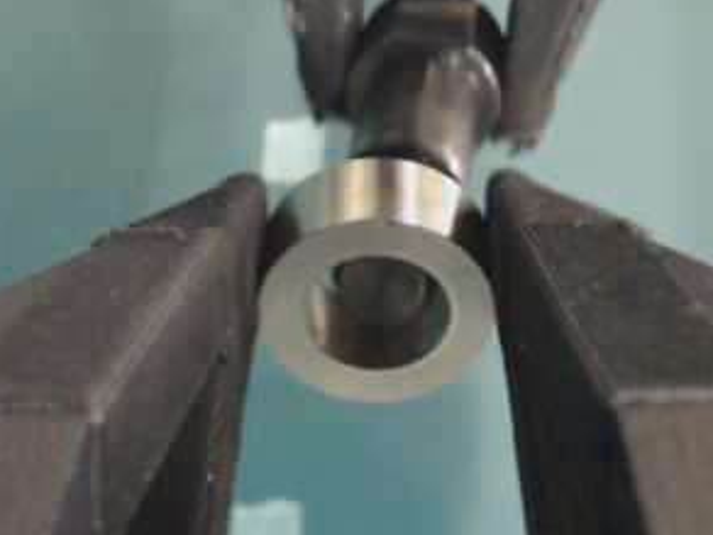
the surface at column 611, row 76 depth value - 0.35 m
further back: the surface at column 45, row 252 or the surface at column 474, row 277 - the surface at column 45, row 252
distance camera to the surface at column 675, row 340 - 0.09 m
the surface at column 286, row 467 observed depth - 0.30 m
camera range to the surface at column 335, row 225 - 0.15 m
the surface at column 286, row 467 to the surface at column 45, row 252 straight line - 0.06 m
